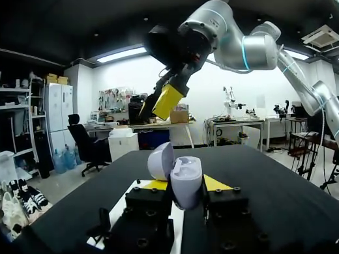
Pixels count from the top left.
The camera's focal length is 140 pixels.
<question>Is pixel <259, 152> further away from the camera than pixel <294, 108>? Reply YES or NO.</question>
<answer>NO</answer>
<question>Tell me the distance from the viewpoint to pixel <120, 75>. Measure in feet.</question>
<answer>Approximately 11.0 ft.</answer>
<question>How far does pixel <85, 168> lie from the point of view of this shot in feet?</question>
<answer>Maybe 7.9 ft.</answer>
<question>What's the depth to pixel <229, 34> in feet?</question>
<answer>It's roughly 0.8 ft from the lens.</answer>
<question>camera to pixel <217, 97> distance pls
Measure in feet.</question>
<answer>About 9.7 ft from the camera.</answer>
